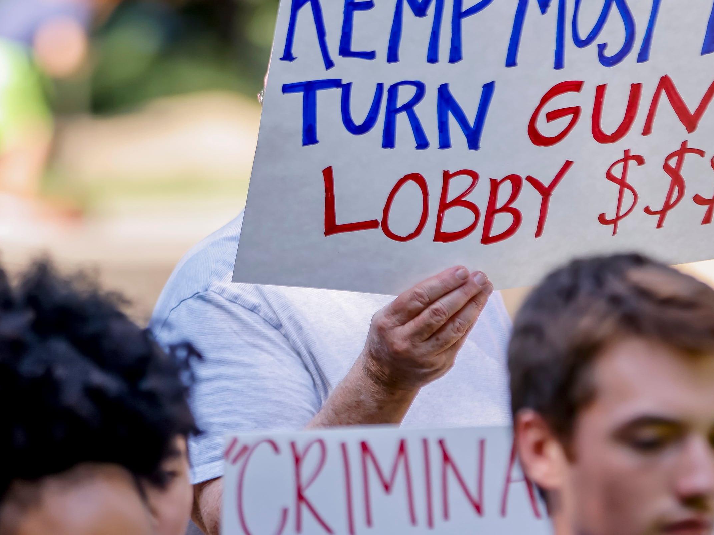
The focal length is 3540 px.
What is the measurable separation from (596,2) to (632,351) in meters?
1.83

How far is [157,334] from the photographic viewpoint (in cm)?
482

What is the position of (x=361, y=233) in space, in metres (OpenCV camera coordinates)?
(0.01, -0.05, 5.31)

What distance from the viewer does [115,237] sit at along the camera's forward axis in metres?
26.1

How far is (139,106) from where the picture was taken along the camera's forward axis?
4275 cm

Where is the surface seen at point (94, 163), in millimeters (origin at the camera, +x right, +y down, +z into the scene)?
(-2663, -1052, 35895)

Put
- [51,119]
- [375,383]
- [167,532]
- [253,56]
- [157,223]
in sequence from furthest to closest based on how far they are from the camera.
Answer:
[253,56] → [51,119] → [157,223] → [375,383] → [167,532]

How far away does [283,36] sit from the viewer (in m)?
5.18

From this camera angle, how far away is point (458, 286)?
16.8 feet

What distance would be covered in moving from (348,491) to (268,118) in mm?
984

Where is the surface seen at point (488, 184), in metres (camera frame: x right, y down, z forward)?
(0.20, -0.13, 5.42)

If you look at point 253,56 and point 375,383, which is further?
point 253,56

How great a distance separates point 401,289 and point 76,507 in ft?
5.38

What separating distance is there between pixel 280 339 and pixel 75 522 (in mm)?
1747

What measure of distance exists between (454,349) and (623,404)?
55.3 inches

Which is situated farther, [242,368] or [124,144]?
[124,144]

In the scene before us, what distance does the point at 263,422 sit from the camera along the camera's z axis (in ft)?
17.3

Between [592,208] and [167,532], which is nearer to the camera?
[167,532]

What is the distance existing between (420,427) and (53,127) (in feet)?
103

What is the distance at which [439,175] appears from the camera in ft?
17.6

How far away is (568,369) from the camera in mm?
3765

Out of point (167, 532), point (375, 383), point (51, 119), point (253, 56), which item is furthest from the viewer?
point (253, 56)

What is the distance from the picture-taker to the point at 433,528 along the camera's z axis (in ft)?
14.4
